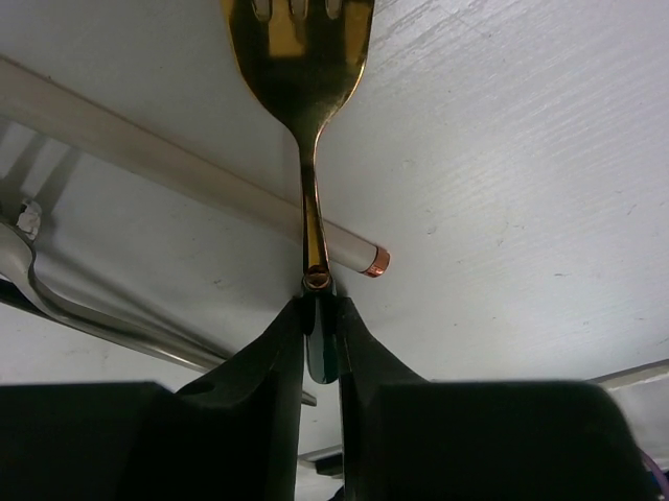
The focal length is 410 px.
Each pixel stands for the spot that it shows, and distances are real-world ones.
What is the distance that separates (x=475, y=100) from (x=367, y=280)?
0.070 meters

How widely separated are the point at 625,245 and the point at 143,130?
156mm

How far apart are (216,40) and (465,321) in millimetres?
146

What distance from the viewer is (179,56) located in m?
0.076

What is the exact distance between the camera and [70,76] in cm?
7.7

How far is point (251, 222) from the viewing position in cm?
11.2

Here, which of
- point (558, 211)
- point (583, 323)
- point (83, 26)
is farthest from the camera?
point (583, 323)

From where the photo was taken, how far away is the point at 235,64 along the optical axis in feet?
0.256

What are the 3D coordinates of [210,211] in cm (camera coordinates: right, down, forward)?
(-3.3, -1.1, 10.9)

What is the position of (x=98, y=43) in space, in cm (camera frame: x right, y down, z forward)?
(-4.2, -3.8, 7.3)

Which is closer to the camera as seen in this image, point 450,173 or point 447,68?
point 447,68

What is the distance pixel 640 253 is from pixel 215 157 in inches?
5.96

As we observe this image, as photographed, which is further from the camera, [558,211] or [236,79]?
[558,211]

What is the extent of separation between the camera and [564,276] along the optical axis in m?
0.157

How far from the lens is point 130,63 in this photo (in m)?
0.076

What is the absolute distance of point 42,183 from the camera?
0.095 m

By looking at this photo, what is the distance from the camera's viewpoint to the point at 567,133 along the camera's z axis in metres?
0.101

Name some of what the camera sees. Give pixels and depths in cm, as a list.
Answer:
- silver utensil (117,334): 13.8 cm
- gold-headed fork (300,63): 7.7 cm
